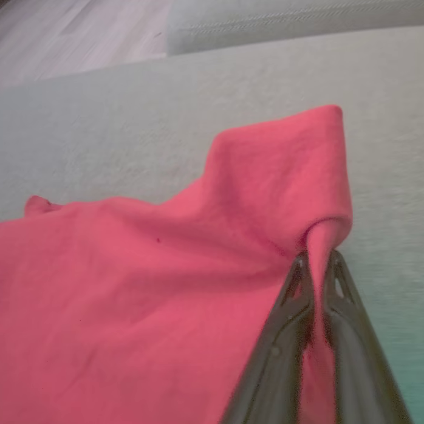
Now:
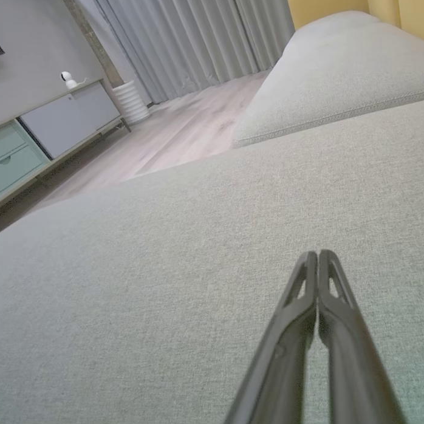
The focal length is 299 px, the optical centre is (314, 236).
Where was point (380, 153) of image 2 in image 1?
[377, 156]
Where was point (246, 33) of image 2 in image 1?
out of view
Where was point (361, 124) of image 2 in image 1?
[355, 65]
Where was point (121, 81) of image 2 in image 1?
out of view
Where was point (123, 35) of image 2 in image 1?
out of view
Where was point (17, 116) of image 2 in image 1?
out of view
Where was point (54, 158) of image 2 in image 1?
out of view
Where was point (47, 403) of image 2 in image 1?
out of view
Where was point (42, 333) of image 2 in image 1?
out of view
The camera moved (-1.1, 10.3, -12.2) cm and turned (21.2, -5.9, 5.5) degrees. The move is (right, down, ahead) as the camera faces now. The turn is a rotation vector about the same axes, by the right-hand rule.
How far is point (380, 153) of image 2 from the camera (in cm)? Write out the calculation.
In image 1: (377, 156)
Lens distortion: small
With the camera's turn undone = (377, 156) rotated by (-21.2, 5.9, -5.5) degrees = (405, 261)
Shift in y = 261 − 153 = 108 px
Pixels from centre = 261 − 236 = 25 px
Depth = (focal length × move down − pixels from centre × move ahead) / shift = (299 × 10.3 − 25 × (-12.2)) / 108 = (3079.7 − (-305)) / 108 = 3384.7 / 108 = 31.3 cm
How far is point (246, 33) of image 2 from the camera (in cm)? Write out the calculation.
In image 1: out of view, so can't triangulate
Depth by eye ≈ 327.7 cm
